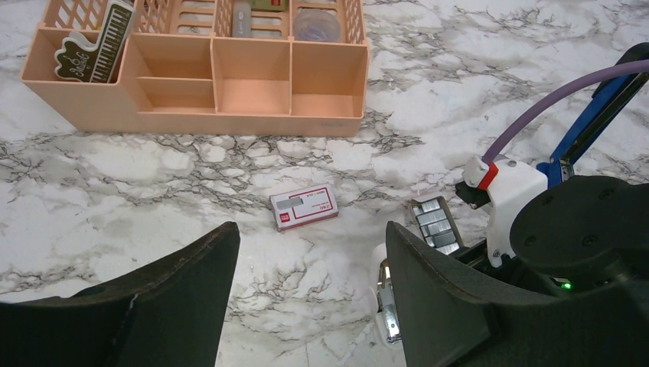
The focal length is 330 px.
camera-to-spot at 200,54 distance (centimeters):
35.4
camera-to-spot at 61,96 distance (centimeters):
31.6
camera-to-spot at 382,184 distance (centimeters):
39.5
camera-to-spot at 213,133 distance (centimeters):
39.0
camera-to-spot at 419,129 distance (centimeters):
42.9
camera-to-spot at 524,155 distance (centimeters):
43.4
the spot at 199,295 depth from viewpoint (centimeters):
10.0
